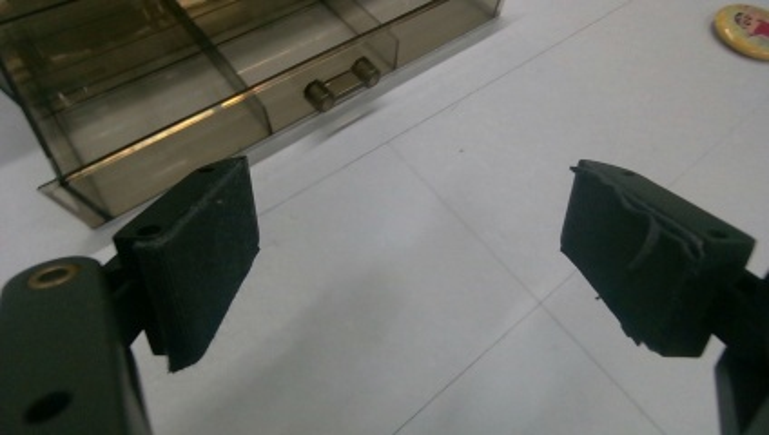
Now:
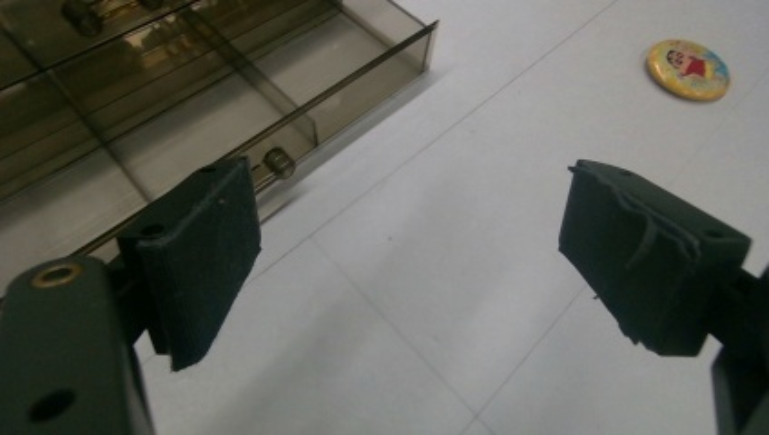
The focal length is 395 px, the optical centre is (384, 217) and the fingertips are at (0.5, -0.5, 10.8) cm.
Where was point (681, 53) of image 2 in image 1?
[750, 16]
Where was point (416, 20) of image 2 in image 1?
out of view
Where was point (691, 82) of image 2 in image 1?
[759, 42]
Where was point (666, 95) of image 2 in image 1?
[731, 53]
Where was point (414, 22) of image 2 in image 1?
out of view
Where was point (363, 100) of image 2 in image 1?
[440, 31]
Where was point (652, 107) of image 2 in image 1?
[716, 63]
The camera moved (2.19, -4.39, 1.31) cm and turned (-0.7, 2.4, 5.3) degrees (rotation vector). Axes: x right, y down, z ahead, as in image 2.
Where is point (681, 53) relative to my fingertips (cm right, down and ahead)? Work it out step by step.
In image 1: (750, 16)
Lens distortion: small
With the camera's turn undone = (750, 16) rotated by (0.7, -2.4, -5.3) degrees = (703, -14)
Shift in y = -14 - 53 = -67 px
Pixels from centre = -14 - 217 = -231 px
Depth = (focal length * move down - pixels from centre * move ahead) / shift = (395 * (-4.39) - (-231) * 1.31) / (-67) = (-1734.05 - (-302.61)) / (-67) = -1431.44 / (-67) = 21.4 cm
Right of the camera: about 16.3 cm
Down from the camera: about -9.0 cm
From the fingertips = (right, down, depth) - fingertips = (16.3, -9.0, 21.4) - (0.5, -0.5, 10.8) = (15.8, -8.5, 10.6) cm
Would the fingertips close on that exact spot? no
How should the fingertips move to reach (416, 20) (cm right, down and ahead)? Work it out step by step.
In image 1: out of view, so can't triangulate
Depth by eye: about 21.1 cm
Right of the camera = (x - centre x) * depth / focal length = (416 - 384) * 21.1 / 395 = 1.7 cm
Down from the camera = (y - centre y) * depth / focal length = (20 - 217) * 21.1 / 395 = -10.5 cm
From the fingertips = (right, down, depth) - fingertips = (1.7, -10.5, 21.1) - (0.5, -0.5, 10.8) = (1.2, -10.0, 10.3) cm
Would the fingertips close on that exact spot? no
